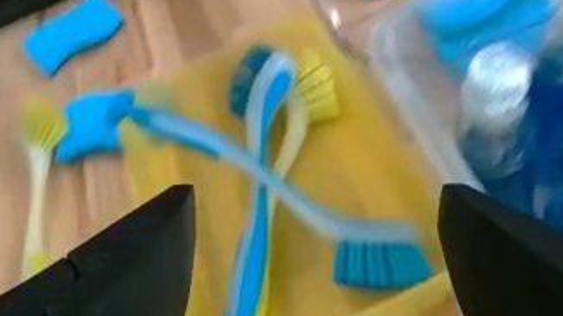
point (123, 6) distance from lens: 650 mm
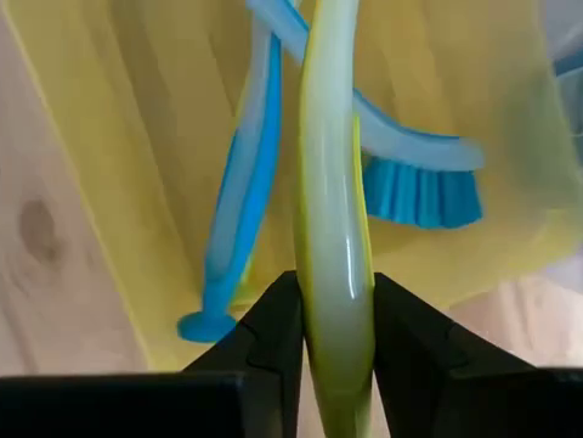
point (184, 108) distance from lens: 203 mm
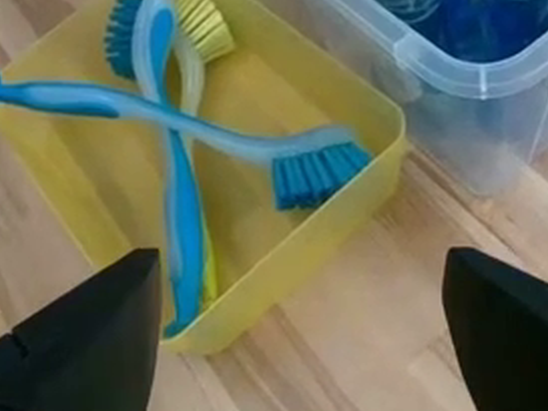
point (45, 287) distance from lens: 448 mm
